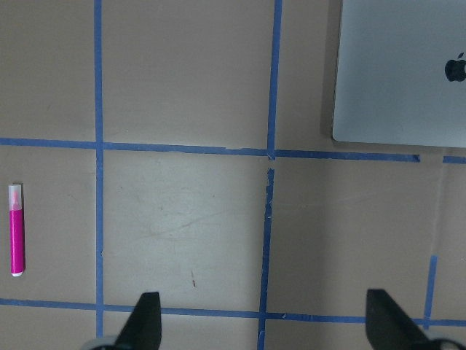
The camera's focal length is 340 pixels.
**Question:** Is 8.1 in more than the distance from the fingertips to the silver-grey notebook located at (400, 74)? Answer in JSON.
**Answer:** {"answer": false}

